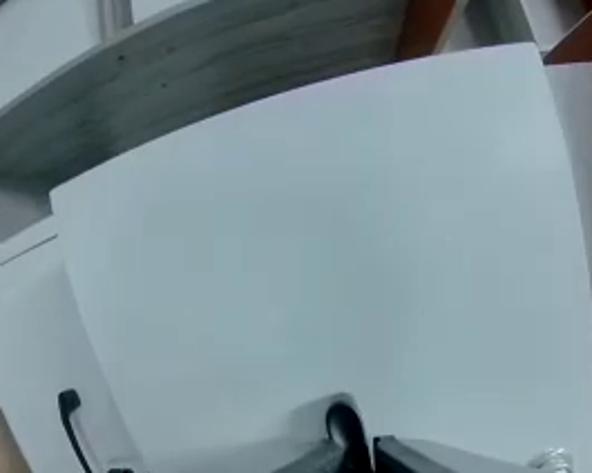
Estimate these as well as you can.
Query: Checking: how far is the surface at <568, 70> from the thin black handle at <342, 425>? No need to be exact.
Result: Approx. 20 cm.
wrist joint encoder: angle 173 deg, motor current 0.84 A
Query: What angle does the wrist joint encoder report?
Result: 173 degrees
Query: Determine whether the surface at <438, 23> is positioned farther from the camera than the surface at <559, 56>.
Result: Yes.
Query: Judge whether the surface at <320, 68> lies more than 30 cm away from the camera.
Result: Yes.
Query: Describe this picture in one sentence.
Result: A close, tilted view shows a large plain white panel with a grey wood-look surface above it, black handle-like parts near the lower edge, and part of a gripper at the bottom.
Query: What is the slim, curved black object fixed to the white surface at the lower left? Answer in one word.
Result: Handle
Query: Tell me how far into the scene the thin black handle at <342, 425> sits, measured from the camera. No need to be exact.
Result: Approx. 10 cm.
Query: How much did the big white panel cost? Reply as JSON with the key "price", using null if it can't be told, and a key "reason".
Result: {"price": null, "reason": "The photo does not show what the panel cost."}
